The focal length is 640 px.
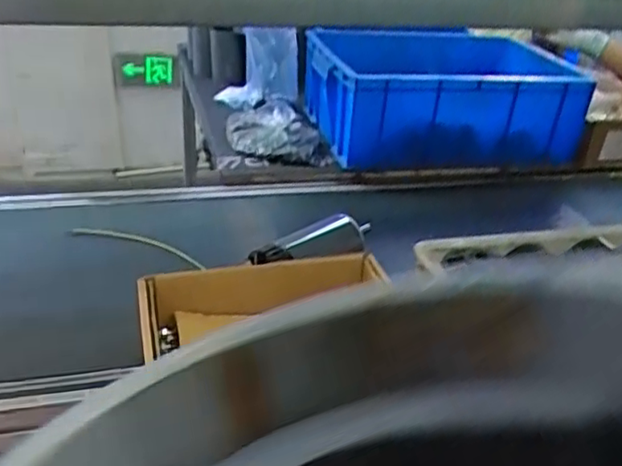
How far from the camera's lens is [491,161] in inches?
50.47

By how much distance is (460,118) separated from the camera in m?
1.224

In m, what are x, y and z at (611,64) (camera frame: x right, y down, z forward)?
(0.792, -0.443, 1.692)

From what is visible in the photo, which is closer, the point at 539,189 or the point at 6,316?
the point at 6,316

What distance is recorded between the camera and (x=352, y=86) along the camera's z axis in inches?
44.11

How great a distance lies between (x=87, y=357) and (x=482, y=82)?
0.837 m

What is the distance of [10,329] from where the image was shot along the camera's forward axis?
950 mm

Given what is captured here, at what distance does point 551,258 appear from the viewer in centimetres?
73.6

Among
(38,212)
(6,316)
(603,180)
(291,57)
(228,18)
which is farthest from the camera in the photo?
(291,57)

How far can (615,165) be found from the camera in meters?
1.308

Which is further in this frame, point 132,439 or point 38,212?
point 38,212

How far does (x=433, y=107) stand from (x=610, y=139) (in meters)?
0.376

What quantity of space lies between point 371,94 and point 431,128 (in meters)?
0.148

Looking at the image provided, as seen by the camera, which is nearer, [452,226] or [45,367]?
[45,367]

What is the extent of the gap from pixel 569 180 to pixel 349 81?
20.79 inches

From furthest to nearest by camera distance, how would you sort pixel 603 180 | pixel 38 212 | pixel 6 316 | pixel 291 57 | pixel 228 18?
pixel 291 57, pixel 603 180, pixel 38 212, pixel 6 316, pixel 228 18

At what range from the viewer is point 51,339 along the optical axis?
3.072 ft

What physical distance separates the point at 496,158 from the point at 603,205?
258 millimetres

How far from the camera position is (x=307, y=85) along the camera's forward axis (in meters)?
1.330

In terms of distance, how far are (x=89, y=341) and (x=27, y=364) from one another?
0.322ft

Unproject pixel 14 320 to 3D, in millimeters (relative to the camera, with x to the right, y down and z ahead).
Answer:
(-441, 130, 955)

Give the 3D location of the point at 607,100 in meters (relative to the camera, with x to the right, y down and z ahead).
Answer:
(0.672, -0.302, 1.459)

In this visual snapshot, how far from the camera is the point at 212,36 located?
1476 millimetres
